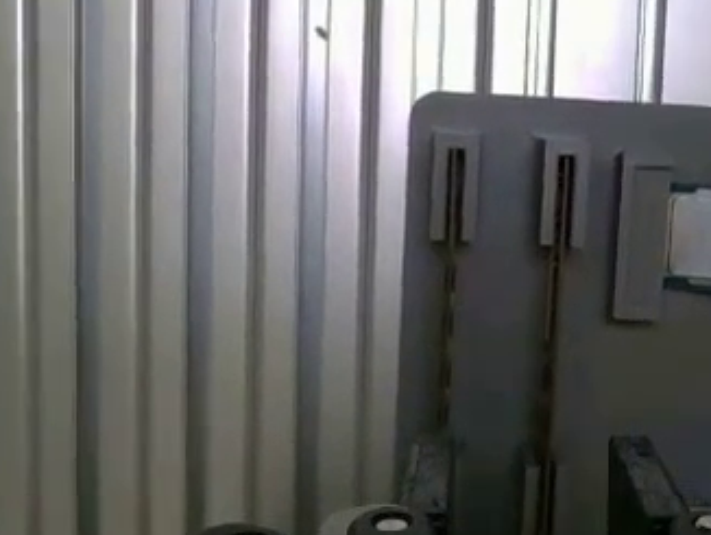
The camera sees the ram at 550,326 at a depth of 30.0 cm.
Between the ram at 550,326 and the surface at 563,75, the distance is 8.9 cm.
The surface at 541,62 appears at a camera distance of 29.7 cm.
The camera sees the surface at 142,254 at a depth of 32.2 cm.
